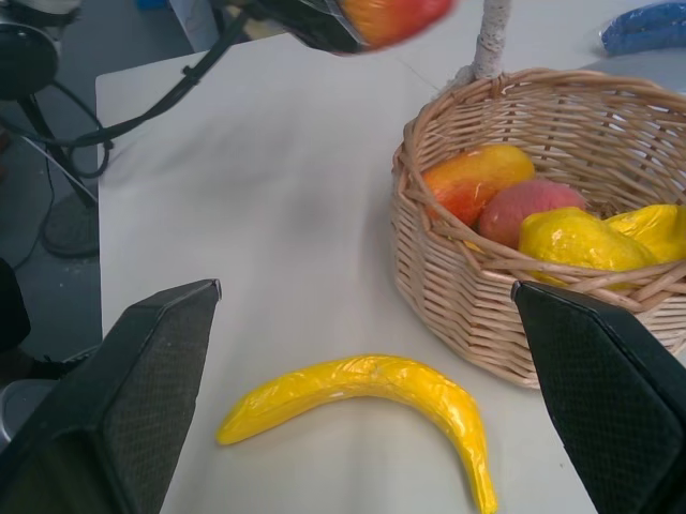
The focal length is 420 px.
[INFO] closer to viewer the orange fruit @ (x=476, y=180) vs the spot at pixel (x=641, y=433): The spot at pixel (x=641, y=433).
